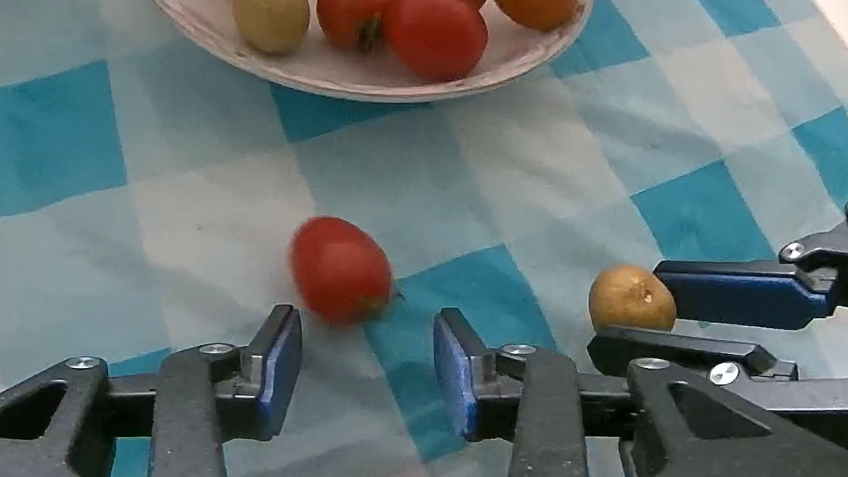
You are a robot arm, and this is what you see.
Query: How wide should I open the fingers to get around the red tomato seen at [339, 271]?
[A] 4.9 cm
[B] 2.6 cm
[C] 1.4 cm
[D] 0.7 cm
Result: B
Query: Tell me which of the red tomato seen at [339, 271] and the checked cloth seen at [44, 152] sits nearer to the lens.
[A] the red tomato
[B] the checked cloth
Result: A
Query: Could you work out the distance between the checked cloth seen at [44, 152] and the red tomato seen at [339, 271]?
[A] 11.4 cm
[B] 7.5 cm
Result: A
